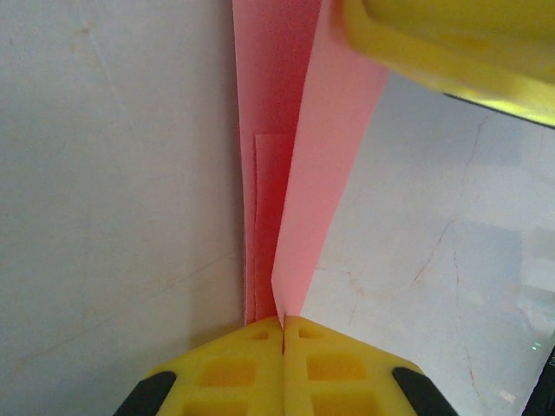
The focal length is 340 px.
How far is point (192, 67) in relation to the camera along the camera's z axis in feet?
0.235

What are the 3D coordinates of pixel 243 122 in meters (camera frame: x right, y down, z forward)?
(-0.008, -0.020, 0.079)

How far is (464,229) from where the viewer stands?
170mm

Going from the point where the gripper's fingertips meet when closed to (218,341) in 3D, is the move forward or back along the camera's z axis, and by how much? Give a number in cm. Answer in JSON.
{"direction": "back", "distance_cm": 1.7}

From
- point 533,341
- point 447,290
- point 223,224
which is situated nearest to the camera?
point 223,224

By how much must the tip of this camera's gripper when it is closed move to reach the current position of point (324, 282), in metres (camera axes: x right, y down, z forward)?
(0.013, -0.011, 0.014)

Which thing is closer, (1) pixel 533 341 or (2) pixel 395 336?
(2) pixel 395 336

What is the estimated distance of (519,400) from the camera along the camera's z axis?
0.289 meters

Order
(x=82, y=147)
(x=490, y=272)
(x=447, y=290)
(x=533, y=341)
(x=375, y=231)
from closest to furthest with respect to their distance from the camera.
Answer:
(x=82, y=147) → (x=375, y=231) → (x=447, y=290) → (x=490, y=272) → (x=533, y=341)

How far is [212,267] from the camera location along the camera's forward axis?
0.081 metres

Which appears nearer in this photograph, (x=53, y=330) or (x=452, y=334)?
(x=53, y=330)

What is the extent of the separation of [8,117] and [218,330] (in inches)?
2.42

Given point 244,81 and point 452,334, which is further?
point 452,334

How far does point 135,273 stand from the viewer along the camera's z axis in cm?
7.0

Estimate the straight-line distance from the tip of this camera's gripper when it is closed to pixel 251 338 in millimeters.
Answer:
18

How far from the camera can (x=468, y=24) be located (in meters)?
0.037

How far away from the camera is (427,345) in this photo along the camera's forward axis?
6.32 inches

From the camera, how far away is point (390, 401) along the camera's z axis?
0.178ft

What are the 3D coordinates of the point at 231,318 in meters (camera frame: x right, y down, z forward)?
(-0.012, 0.028, 0.087)

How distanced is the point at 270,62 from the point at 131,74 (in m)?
0.032

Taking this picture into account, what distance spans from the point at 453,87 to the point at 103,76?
0.067 metres

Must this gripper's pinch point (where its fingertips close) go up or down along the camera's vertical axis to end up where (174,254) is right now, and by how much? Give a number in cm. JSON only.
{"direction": "up", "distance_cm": 2.5}

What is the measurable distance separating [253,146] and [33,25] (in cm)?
4.6

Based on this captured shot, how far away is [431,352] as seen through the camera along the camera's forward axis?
16.4 cm

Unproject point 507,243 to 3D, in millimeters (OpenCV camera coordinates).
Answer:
(146, 23, 215)
